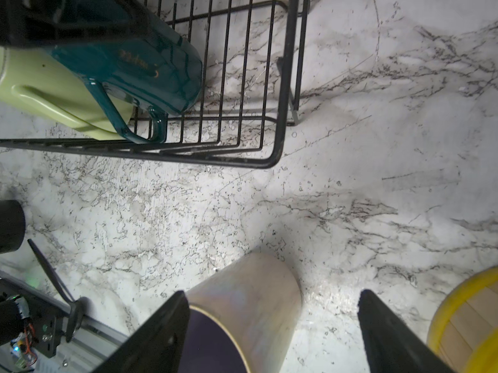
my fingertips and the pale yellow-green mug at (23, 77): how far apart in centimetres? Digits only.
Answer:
27.1
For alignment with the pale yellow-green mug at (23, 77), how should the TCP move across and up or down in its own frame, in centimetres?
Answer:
left 21.8 / up 8.2
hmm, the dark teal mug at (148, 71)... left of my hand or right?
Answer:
left
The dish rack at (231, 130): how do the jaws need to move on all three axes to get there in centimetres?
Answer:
left 5.2 / up 2.7 / forward 19.1
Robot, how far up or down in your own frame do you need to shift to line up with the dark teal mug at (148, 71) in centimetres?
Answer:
up 8.7
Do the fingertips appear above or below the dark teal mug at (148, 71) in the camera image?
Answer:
below
